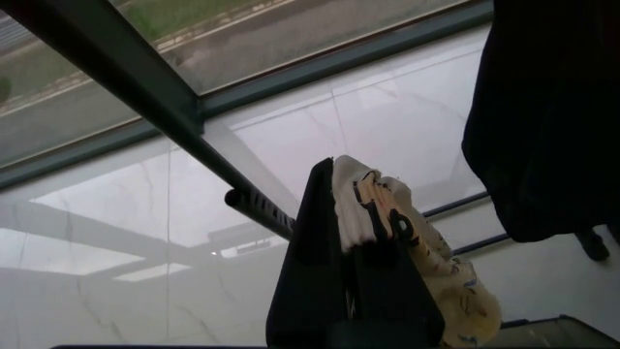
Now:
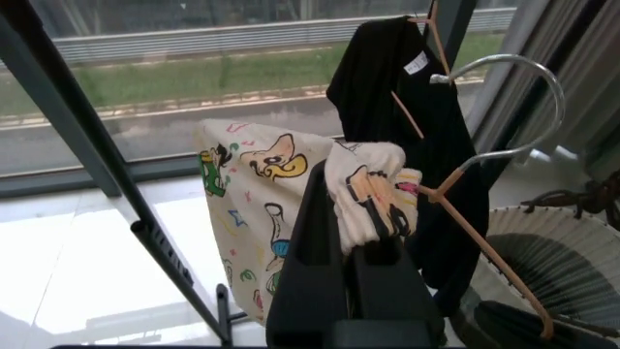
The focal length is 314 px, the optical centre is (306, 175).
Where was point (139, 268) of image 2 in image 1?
hidden
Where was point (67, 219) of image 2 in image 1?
[165, 163]
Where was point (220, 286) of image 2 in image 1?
hidden
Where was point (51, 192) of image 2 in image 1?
[145, 139]
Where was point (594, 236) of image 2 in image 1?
out of view
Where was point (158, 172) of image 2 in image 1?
[234, 100]
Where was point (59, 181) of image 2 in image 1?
[147, 128]
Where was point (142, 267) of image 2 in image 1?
hidden
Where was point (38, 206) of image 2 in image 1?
[139, 154]
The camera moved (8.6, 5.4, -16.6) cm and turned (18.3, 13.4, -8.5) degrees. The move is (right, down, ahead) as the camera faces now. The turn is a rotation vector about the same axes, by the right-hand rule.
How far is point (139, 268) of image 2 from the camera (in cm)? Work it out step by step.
Match in image 1: hidden, so can't triangulate
Estimated depth ≈ 122.3 cm
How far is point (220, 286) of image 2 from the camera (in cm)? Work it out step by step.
Match in image 1: hidden, so can't triangulate
Estimated depth ≈ 112.7 cm
